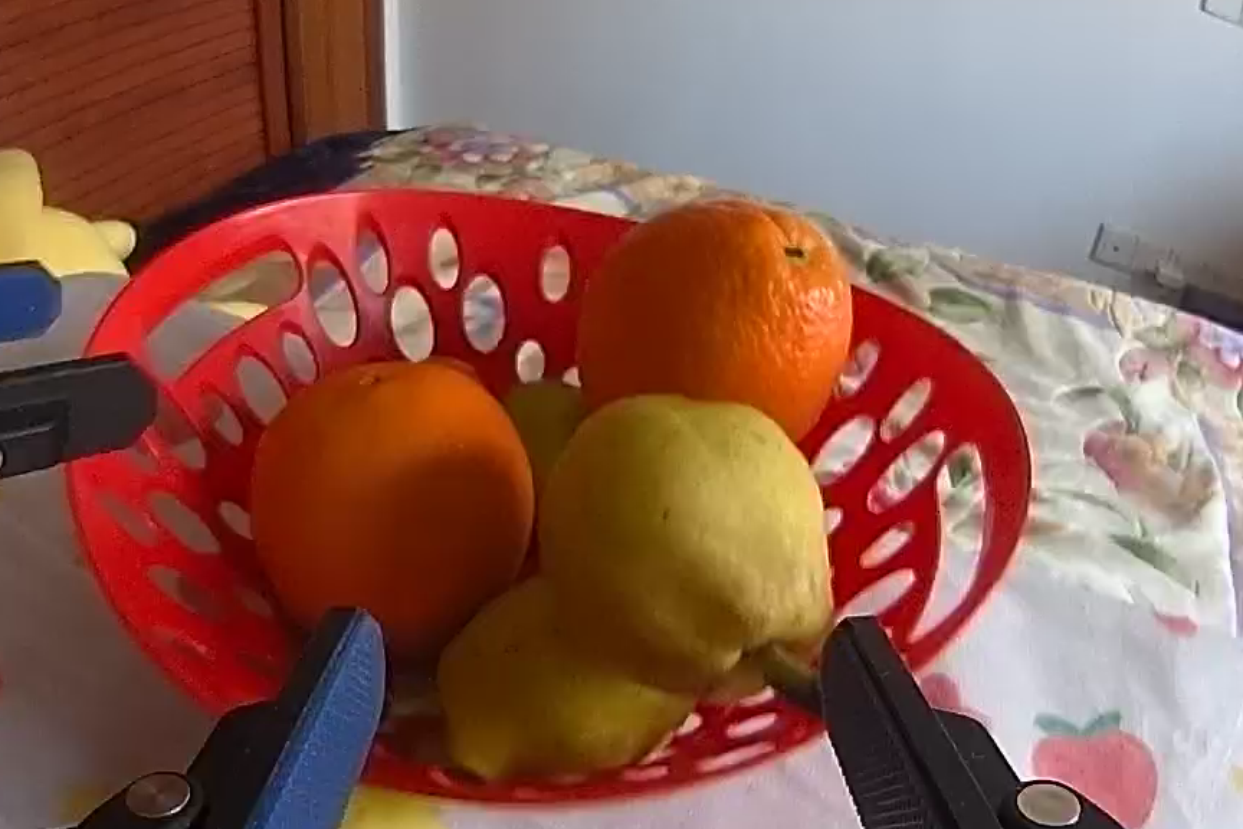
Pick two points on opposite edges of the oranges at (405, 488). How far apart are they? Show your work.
Actual size: about 8.0 cm
Opposite edges: (276, 604), (500, 404)
Apparent size = sqrt((500 - 276)^2 + (604 - 404)^2) = 300 px
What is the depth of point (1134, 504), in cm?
74.3
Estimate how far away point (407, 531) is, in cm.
20.9
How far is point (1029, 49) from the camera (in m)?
1.549
